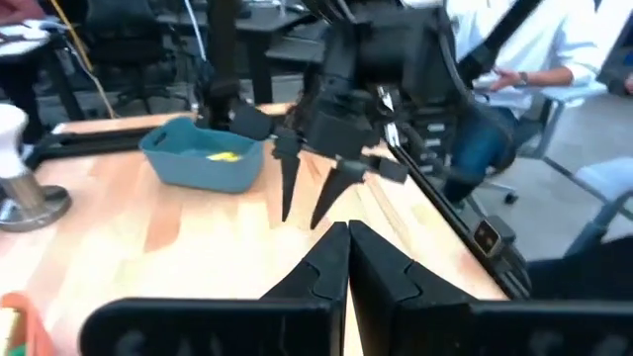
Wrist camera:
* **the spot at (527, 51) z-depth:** 1307 mm
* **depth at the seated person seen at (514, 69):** 1341 mm
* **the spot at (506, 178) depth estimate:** 2141 mm
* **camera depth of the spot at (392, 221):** 534 mm
